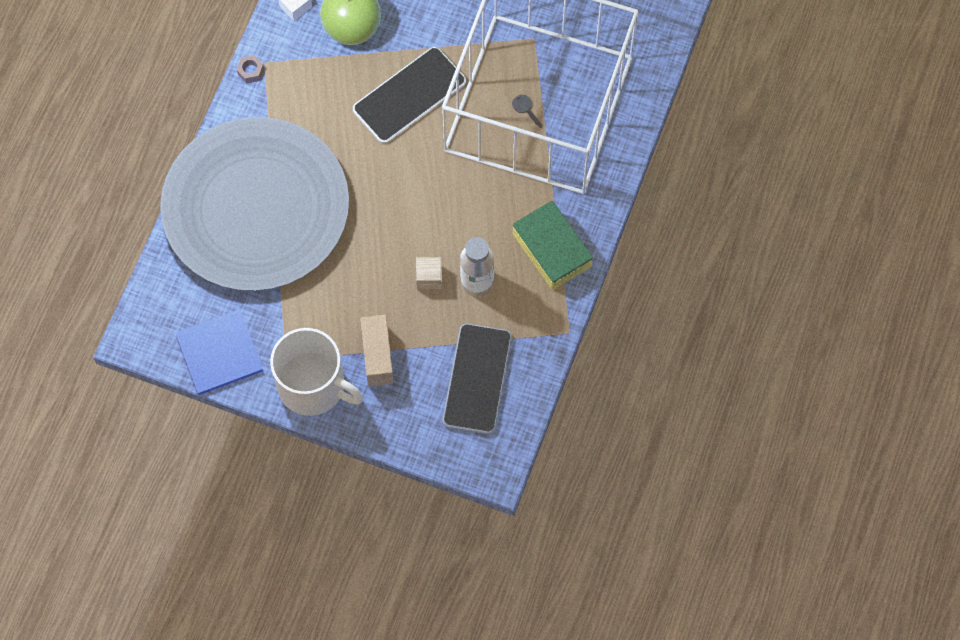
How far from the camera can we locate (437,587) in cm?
334.8

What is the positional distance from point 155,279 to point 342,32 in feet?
1.368

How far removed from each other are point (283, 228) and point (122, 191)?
80.5 centimetres

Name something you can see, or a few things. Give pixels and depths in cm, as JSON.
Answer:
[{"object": "nut", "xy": [250, 62], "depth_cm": 293.3}, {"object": "tile", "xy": [219, 352], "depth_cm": 278.9}]

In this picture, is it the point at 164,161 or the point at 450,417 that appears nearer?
the point at 450,417

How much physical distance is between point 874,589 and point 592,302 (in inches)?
32.64

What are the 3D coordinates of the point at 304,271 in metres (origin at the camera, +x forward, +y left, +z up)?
(2.812, 0.229, 0.063)

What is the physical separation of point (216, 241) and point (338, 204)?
16.8cm

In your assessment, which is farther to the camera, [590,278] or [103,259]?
[103,259]

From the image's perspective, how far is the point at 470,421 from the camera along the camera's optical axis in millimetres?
2756

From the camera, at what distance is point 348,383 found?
270.0 centimetres

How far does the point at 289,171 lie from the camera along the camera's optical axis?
288.1cm

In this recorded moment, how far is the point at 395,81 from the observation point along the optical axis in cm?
292.2

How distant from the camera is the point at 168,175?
9.379ft

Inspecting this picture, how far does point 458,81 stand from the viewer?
281.0cm

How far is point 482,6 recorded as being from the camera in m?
2.817

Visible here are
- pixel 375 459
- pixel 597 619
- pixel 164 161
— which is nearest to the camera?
pixel 375 459

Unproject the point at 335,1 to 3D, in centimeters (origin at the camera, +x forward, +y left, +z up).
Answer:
(289.2, 19.4, 42.8)
